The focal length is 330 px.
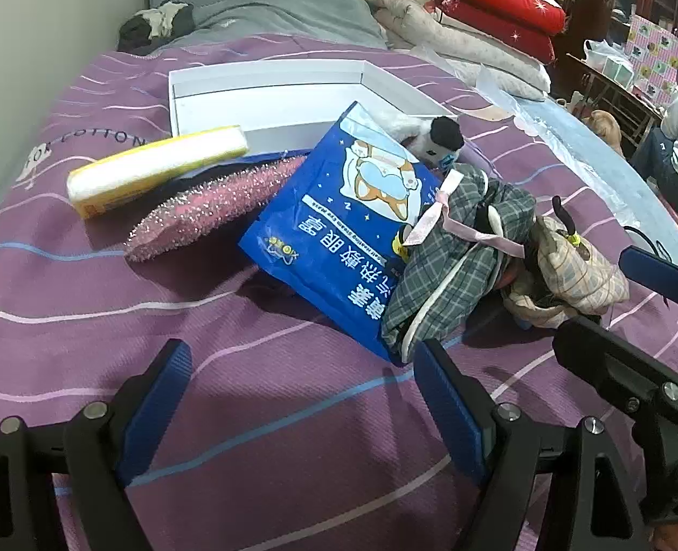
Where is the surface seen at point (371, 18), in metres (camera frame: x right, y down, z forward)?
(0.122, -0.751, 0.764)

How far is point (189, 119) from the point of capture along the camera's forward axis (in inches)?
11.57

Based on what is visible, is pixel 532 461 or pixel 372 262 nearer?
pixel 532 461

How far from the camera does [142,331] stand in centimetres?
13.4

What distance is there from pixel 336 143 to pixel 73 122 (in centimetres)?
26.6

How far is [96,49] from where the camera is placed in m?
0.477

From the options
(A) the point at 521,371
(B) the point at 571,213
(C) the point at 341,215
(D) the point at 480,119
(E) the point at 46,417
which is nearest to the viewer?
(E) the point at 46,417

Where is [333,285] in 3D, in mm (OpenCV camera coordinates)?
(-2, 5, 151)

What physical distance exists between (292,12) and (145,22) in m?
0.416

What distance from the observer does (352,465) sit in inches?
4.46

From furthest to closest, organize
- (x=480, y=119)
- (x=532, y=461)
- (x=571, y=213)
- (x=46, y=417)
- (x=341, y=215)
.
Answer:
1. (x=480, y=119)
2. (x=571, y=213)
3. (x=341, y=215)
4. (x=46, y=417)
5. (x=532, y=461)

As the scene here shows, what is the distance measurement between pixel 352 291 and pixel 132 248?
103 mm

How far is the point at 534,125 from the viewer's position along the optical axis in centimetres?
57.0

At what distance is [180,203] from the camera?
11.9 cm

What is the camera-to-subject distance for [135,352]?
126mm

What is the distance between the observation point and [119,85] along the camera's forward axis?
0.301m

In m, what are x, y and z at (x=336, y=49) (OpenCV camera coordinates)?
(0.006, -0.347, 0.427)

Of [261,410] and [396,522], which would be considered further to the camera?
[261,410]

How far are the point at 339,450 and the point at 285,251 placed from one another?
0.087m

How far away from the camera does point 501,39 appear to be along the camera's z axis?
2.245 feet

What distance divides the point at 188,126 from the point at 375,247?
9.60 inches

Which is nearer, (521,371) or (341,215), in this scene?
(521,371)

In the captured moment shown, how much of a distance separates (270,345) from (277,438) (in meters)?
0.044
